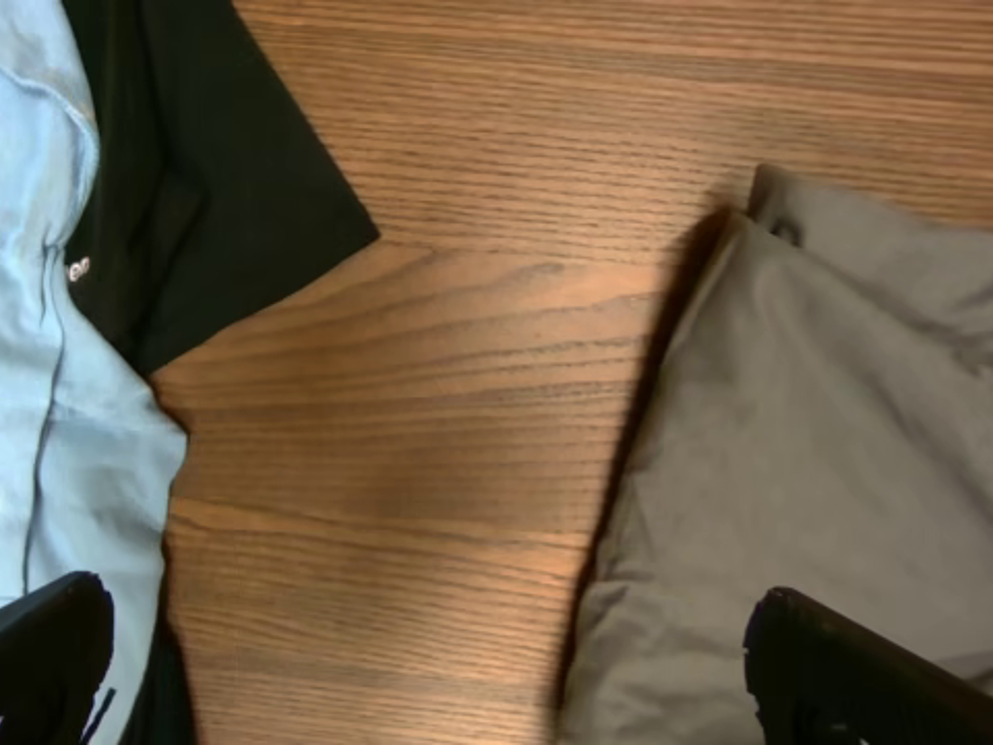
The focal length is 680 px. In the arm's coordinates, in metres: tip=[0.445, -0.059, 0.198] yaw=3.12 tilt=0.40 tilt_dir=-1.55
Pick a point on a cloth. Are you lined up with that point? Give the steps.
Cloth: pixel (861, 464)
Where the gripper would land: (441, 424)
Offset right in the picture ≈ 0.185 m
Offset up in the picture ≈ -0.016 m
Picture right, in the arm's axes = (cos(yaw), sin(yaw)) = (cos(3.12), sin(3.12)) = (-1.000, 0.022)
Picture up, in the arm's axes = (-sin(yaw), cos(yaw)) = (-0.022, -1.000)
Move = offset right × picture right + offset up × picture up = 0.185 × (-1.000, 0.022) + (-0.016) × (-0.022, -1.000) = (-0.185, 0.020) m
New position = tip + move = (0.445, -0.059) + (-0.185, 0.020) = (0.260, -0.039) m
Distance to move = √((-0.185)² + 0.020²) = 0.186 m
Lined up (within 0.02 m)? 0.186 ≥ 0.02, so no
